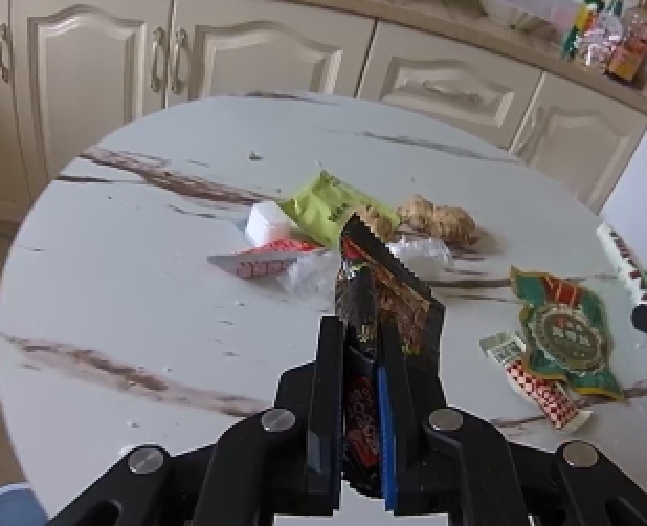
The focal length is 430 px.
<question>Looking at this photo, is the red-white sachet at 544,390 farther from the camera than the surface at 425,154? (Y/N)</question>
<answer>N</answer>
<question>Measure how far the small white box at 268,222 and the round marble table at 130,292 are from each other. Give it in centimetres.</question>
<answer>10.2 cm</answer>
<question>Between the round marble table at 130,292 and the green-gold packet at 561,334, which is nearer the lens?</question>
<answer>the round marble table</answer>
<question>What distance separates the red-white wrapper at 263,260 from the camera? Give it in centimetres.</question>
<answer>27.0 cm</answer>
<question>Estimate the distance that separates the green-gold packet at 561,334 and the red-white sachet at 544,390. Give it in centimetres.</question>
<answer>6.0 cm</answer>
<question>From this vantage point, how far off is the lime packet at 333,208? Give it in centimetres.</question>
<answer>32.4 cm</answer>
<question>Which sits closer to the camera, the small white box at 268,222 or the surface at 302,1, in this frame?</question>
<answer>the small white box at 268,222</answer>
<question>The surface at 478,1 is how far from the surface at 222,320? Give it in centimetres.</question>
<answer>138.3 cm</answer>
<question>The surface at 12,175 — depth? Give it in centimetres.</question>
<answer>96.7 cm</answer>
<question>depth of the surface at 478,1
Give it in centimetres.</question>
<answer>117.1 cm</answer>
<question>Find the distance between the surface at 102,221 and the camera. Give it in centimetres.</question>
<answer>27.1 cm</answer>
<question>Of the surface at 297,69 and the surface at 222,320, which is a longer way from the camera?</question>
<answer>the surface at 297,69</answer>
